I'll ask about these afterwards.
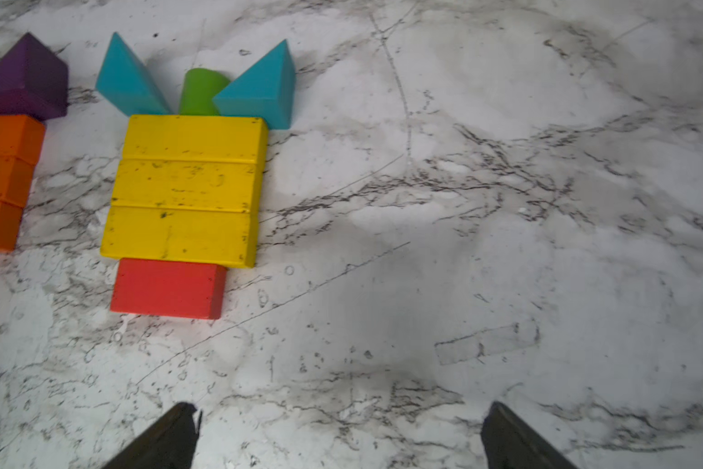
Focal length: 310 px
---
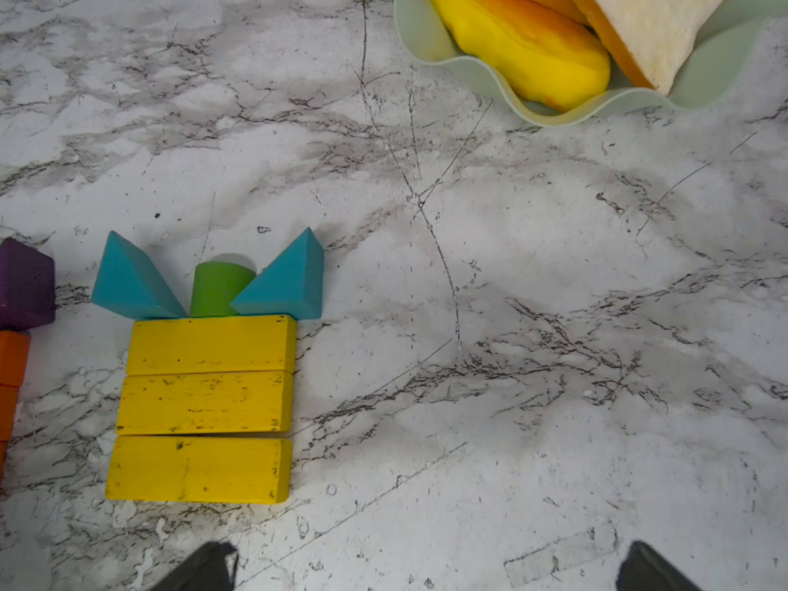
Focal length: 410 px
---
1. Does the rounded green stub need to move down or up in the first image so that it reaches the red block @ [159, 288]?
down
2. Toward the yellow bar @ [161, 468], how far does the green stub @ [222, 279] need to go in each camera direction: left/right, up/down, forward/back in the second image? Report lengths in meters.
left: 0.019 m, then down: 0.094 m, then back: 0.025 m
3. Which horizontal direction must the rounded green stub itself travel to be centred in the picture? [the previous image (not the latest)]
right
